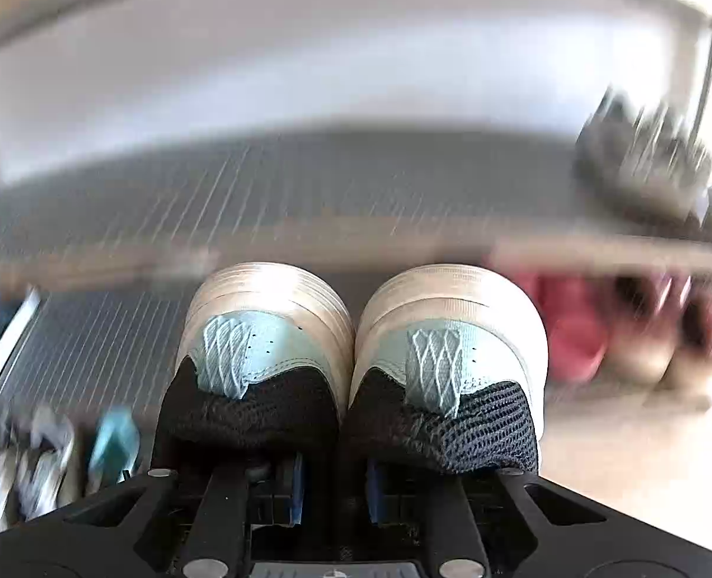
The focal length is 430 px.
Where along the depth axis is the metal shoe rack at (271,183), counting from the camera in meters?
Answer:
That's 0.447 metres.
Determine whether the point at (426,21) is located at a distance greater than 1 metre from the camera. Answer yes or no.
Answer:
No.
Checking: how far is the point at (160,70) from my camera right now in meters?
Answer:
Close to 0.497 metres.
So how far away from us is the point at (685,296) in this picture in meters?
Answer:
It's roughly 0.484 metres from the lens.
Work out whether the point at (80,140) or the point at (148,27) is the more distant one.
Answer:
The point at (80,140) is the more distant one.
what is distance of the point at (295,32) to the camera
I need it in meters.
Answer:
0.486 metres from the camera.
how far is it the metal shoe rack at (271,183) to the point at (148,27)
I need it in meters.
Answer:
It comes to 0.293 metres.
